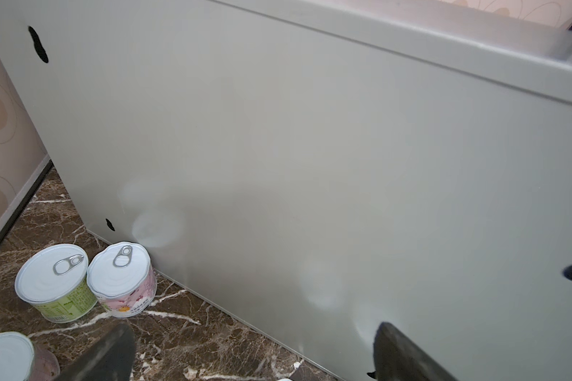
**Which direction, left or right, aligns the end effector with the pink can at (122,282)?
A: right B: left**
B: left

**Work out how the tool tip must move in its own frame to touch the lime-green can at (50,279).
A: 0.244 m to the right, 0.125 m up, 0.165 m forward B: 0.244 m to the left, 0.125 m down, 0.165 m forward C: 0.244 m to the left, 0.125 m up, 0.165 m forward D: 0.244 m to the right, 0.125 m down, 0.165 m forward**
B: 0.244 m to the left, 0.125 m down, 0.165 m forward

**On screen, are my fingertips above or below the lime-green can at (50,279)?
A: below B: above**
A: below

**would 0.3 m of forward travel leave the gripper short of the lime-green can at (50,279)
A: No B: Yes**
A: No

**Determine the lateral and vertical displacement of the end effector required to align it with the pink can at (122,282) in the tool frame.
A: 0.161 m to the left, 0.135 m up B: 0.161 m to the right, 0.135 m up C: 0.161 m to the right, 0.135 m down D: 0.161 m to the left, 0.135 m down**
D: 0.161 m to the left, 0.135 m down

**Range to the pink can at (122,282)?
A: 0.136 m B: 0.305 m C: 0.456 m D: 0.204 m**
B: 0.305 m

